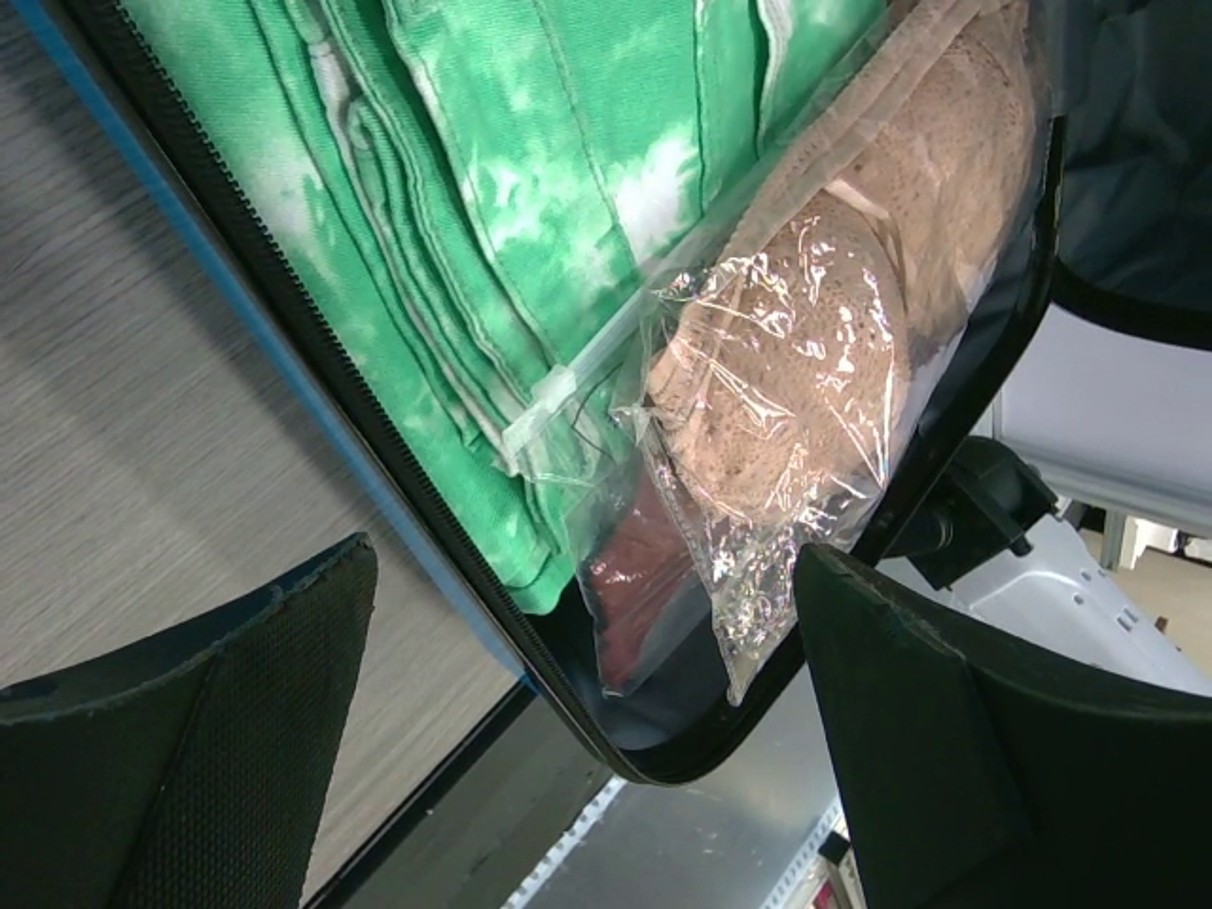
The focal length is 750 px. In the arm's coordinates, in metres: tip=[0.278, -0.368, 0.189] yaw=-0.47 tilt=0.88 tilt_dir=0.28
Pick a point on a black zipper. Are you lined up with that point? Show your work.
Black zipper: at (106, 29)
Going straight down, the gripper lands at: (411, 461)
Offset right in the image ≈ -0.059 m
Offset up in the image ≈ 0.092 m
Image right, in the arm's axes = (cos(yaw), sin(yaw)) = (cos(-0.47), sin(-0.47)) = (0.892, -0.453)
Image up, in the arm's axes = (-sin(yaw), cos(yaw)) = (0.453, 0.892)
Move = offset right × image right + offset up × image up = -0.059 × (0.892, -0.453) + 0.092 × (0.453, 0.892) = (-0.011, 0.109) m
Goal = tip + move = (0.278, -0.368) + (-0.011, 0.109) = (0.267, -0.259) m
Distance to move = √((-0.011)² + 0.109²) = 0.110 m
Lined up (within 0.02 m)? 0.110 ≥ 0.02, so no
